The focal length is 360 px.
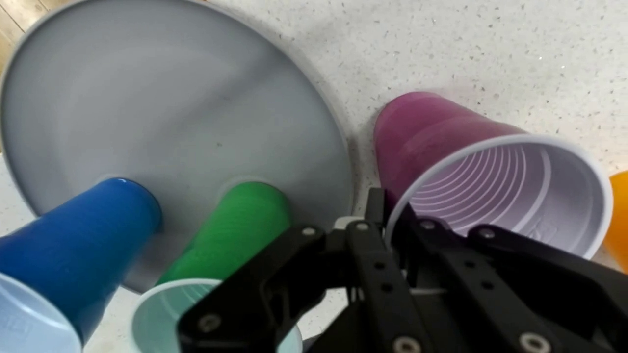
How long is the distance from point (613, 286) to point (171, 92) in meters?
0.253

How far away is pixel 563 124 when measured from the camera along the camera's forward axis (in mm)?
242

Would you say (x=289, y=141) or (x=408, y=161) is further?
(x=289, y=141)

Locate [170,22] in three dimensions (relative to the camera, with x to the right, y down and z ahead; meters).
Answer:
(-0.092, -0.094, 0.225)

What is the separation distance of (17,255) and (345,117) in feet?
0.678

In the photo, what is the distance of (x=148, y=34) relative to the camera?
0.758 feet

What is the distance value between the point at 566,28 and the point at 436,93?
8.1 centimetres

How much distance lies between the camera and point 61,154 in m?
0.282

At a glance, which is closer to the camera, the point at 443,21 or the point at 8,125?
the point at 443,21

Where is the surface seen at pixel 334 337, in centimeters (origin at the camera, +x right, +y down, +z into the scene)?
(0.4, 3.8, 8.2)

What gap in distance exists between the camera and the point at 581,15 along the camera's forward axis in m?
0.210

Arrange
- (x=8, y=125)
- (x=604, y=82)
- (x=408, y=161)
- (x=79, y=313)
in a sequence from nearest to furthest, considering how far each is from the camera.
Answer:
1. (x=408, y=161)
2. (x=79, y=313)
3. (x=604, y=82)
4. (x=8, y=125)

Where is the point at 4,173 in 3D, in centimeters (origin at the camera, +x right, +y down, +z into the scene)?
(-26.2, 0.1, 30.0)

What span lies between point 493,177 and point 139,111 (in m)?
0.241

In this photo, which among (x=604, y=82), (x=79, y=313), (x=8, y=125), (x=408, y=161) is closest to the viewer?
(x=408, y=161)

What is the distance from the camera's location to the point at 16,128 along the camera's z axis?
0.863 feet

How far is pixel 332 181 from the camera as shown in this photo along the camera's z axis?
0.271m

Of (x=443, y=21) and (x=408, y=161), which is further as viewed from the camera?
(x=443, y=21)

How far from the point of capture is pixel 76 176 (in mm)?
292

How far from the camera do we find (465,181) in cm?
22.0

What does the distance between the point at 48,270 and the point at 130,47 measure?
0.144 metres

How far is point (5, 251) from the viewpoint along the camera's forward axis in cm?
19.0

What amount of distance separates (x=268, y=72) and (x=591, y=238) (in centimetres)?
19.6
